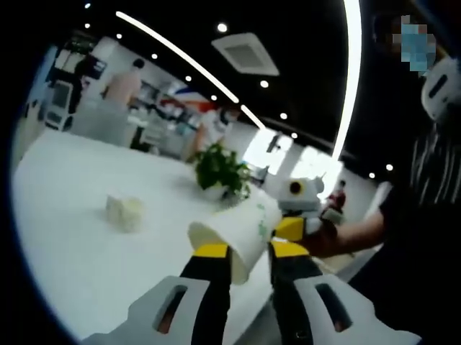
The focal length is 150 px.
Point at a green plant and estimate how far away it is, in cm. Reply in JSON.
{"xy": [218, 168], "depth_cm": 76.4}
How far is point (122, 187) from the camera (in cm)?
46.6
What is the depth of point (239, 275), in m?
0.102
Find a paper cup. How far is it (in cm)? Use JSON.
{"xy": [243, 226], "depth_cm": 11.7}
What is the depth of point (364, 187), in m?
3.906
